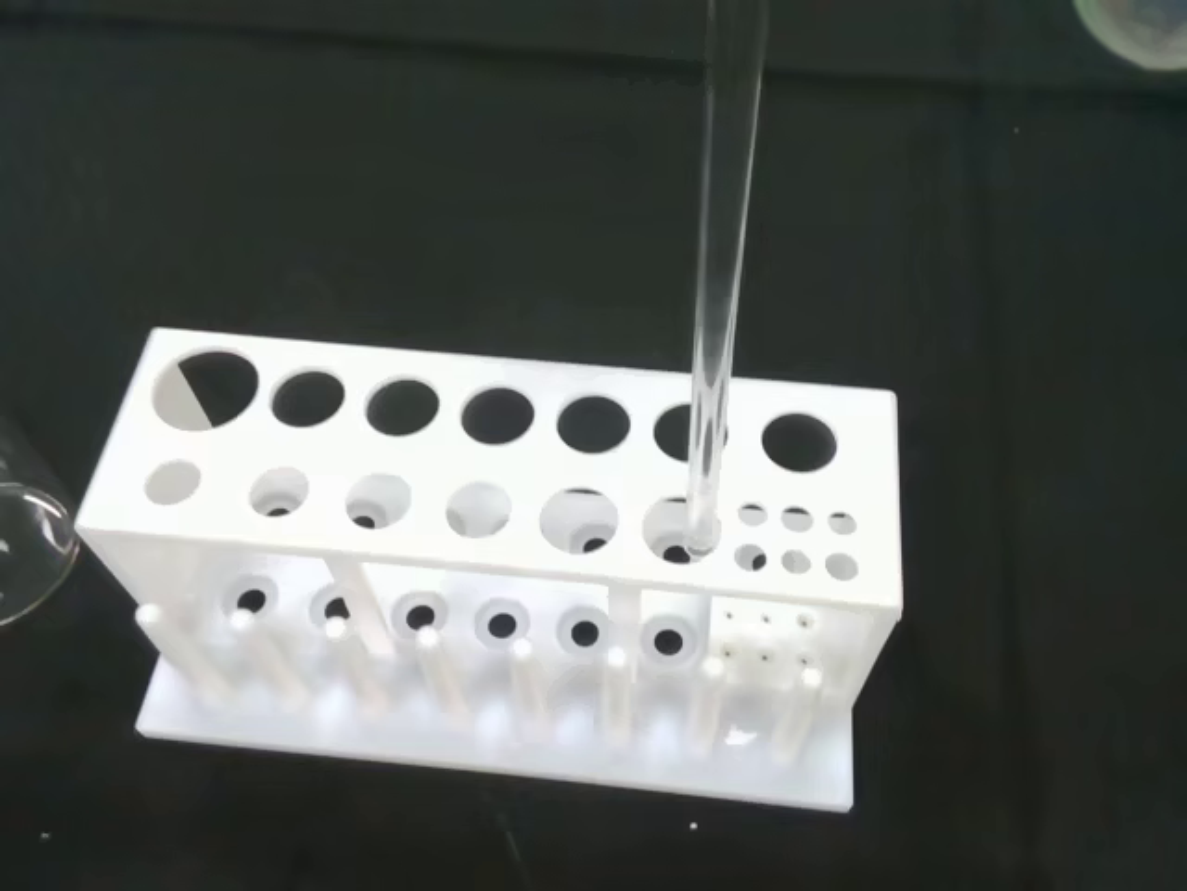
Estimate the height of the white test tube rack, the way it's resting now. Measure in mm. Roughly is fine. ~88 mm
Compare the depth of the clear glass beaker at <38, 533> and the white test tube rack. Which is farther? The clear glass beaker
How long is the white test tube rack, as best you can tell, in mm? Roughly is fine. ~230 mm
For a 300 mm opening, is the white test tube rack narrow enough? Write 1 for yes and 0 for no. 1
